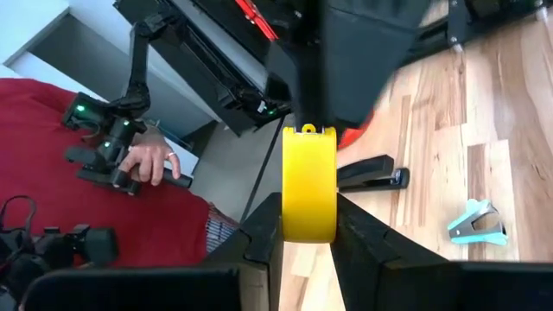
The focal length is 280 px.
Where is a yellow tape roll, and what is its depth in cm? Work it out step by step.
Location: (309, 203)
Endpoints: (309, 124), (309, 242)
Span in pixels = 242 - 124 = 118 px
Actual span ≈ 3.9 cm
Distance = focal length × actual span / span in pixels = 280 × 3.9 / 118 = 9.3 cm
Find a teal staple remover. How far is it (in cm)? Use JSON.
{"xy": [465, 234], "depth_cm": 30.9}
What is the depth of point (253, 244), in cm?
6.8
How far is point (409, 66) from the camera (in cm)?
55.7
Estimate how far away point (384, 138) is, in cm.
49.7
